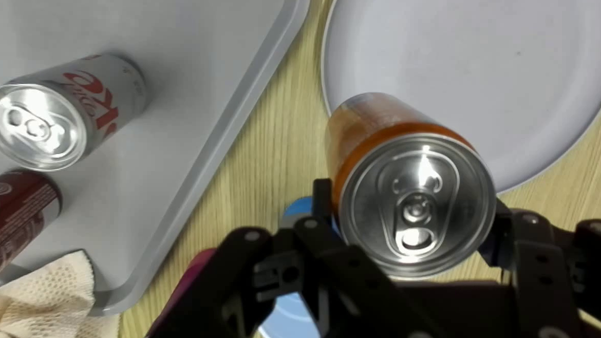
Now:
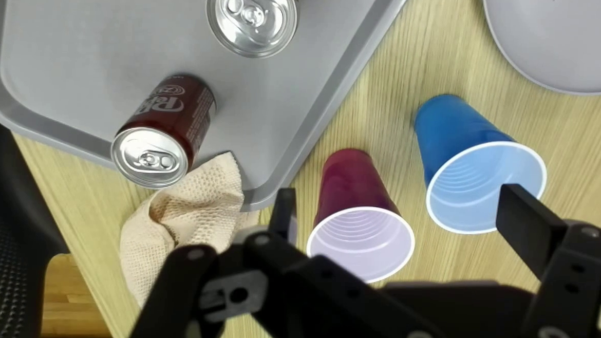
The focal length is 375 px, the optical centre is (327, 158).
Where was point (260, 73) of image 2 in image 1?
[111, 170]
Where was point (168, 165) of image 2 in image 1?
out of view
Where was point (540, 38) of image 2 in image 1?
hidden
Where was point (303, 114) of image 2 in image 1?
[162, 212]
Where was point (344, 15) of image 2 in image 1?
[197, 119]
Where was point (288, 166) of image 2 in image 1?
[145, 267]
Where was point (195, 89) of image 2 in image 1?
[30, 187]
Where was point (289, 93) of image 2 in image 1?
[145, 191]
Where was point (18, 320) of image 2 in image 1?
out of view
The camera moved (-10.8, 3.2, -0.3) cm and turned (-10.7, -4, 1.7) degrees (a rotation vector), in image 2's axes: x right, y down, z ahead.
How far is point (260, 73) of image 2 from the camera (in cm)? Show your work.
In image 1: (111, 170)
Lens distortion: small
With the camera's turn undone = (111, 170) rotated by (10.7, 4, -1.7) degrees = (142, 106)
Disparity in x = 142 − 260 = -118 px
Pixels from centre = 142 − 327 = -185 px
Depth = (focal length × move right − pixels from centre × move ahead) / disparity = (375 × (-10.8) − (-185) × (-0.3)) / (-118) = (-4050 − 55.5) / (-118) = -4105.5 / (-118) = 34.8 cm
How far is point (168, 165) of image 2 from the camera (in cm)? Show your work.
In image 1: out of view, so can't triangulate
Depth by eye ≈ 27.9 cm
